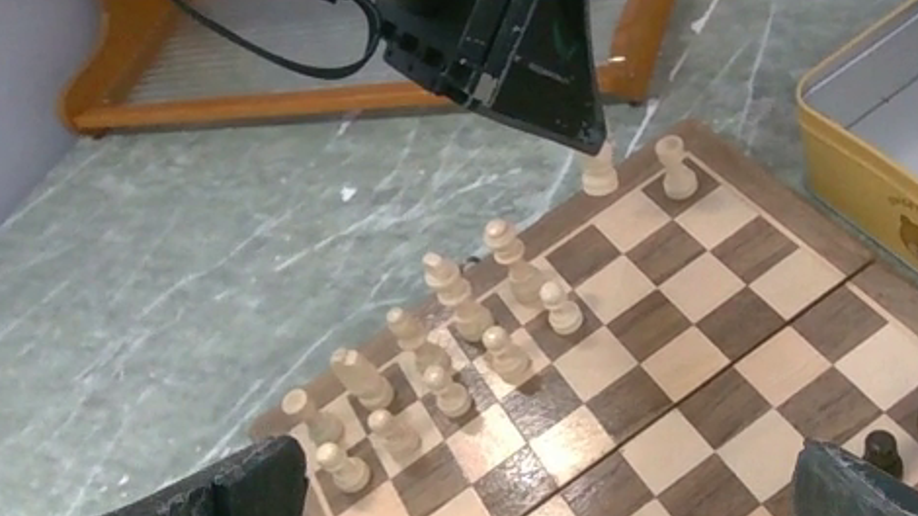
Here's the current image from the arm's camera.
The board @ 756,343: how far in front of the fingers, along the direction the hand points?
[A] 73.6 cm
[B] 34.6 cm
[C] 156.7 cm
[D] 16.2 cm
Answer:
D
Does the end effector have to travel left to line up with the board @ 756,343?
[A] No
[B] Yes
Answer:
A
